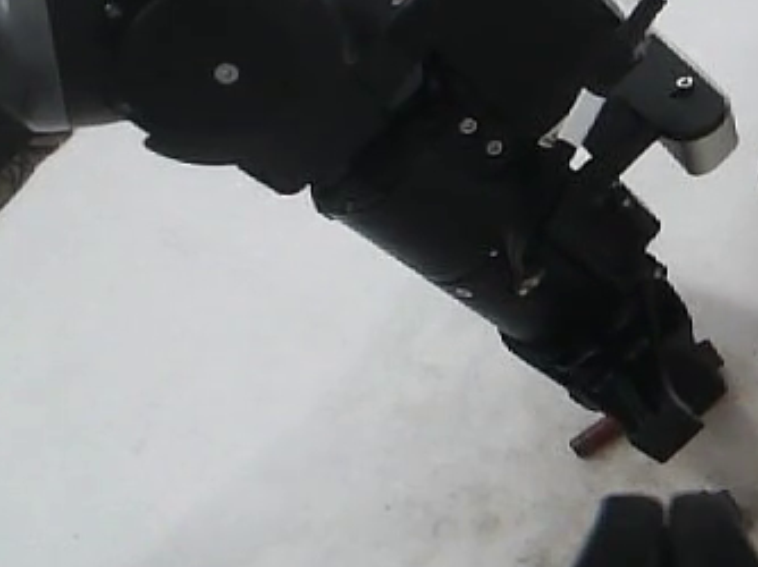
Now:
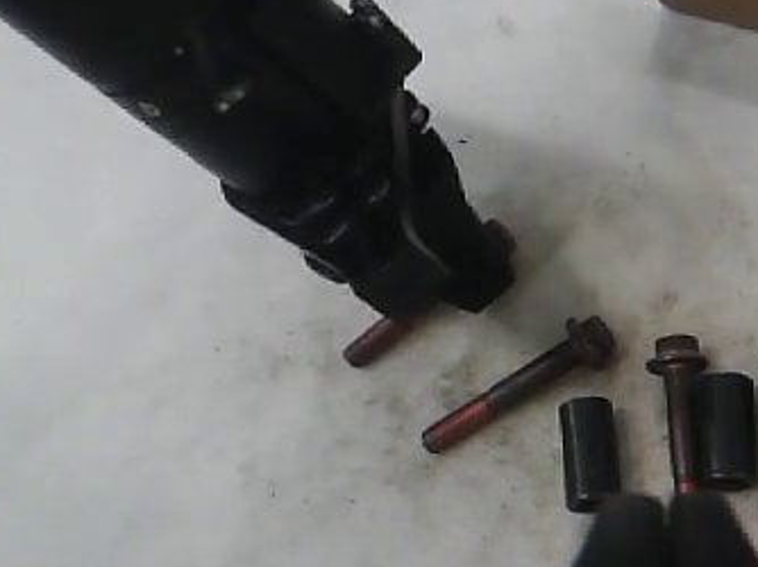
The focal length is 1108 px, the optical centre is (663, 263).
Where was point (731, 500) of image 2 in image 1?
out of view
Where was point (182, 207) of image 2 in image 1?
[360, 382]
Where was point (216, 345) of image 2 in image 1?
[384, 504]
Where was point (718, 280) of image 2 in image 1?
out of view
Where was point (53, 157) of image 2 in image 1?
[249, 336]
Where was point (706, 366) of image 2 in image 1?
out of view
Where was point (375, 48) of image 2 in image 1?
moved
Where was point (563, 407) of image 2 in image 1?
out of view
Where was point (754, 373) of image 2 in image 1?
out of view
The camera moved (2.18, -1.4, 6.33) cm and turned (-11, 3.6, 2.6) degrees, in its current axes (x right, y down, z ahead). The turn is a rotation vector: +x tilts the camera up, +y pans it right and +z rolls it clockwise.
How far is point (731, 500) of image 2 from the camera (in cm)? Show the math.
In image 1: out of view, so can't triangulate
Depth by eye ≈ 34.6 cm
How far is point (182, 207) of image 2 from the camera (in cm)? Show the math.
In image 1: (360, 382)
Lens distortion: small
With the camera's turn undone = (360, 382) rotated by (11, -3.6, -2.6) degrees = (286, 184)
Parallax in x = 286 - 182 = 104 px
Pixels from centre = 286 - 663 = -377 px
Depth = (focal length · move right - pixels from centre · move ahead) / parallax = (1108 · 2.18 - (-377) · 6.33) / 104 = (2415.44 - (-2386.41)) / 104 = 4801.85 / 104 = 46.2 cm
